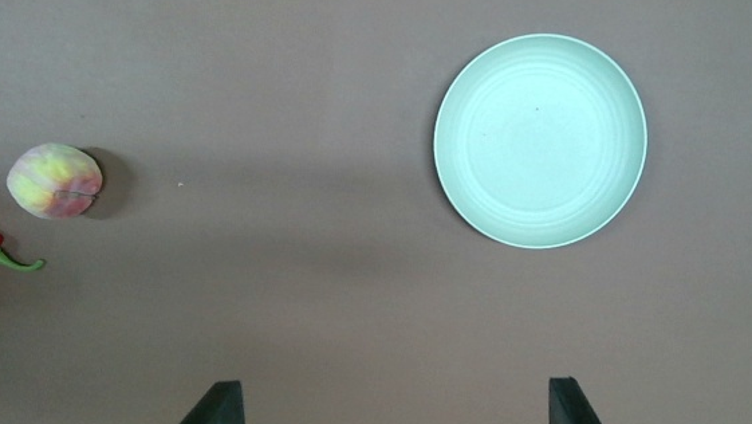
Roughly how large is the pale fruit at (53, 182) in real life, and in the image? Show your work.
Actual size ≈ 7.6 cm
Edge pixels: (34, 214), (74, 148)
Size in the image = √((74 − 34)² + (214 − 148)²) = 77 px
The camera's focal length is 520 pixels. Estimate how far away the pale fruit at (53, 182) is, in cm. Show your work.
Distance = focal length × actual size / size in the image = 520 × 7.6 / 77 = 51.3 cm
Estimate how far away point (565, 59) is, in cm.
54.8
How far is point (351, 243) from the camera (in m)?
0.582
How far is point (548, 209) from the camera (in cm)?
57.1
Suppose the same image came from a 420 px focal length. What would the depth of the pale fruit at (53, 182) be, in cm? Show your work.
Distance = focal length × actual size / size in the image = 420 × 7.6 / 77 = 41.5 cm
